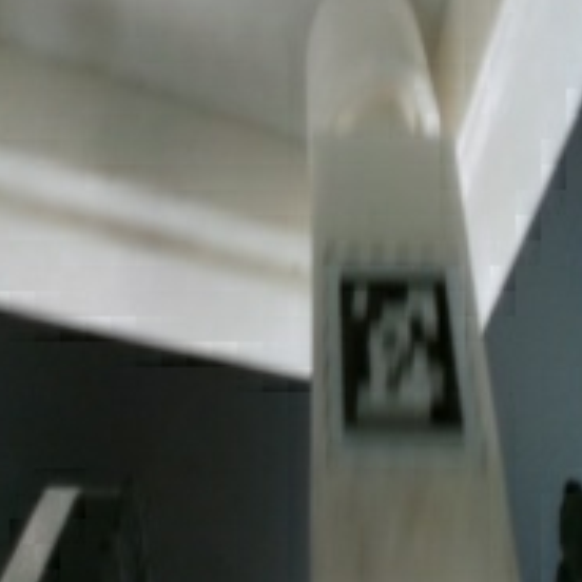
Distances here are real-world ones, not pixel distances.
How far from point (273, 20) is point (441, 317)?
7.3 cm
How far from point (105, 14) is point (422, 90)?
8.7 cm
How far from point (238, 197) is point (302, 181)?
1.9 cm
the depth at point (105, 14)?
14.0 cm
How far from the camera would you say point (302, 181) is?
14.6 cm
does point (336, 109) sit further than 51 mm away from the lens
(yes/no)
Yes
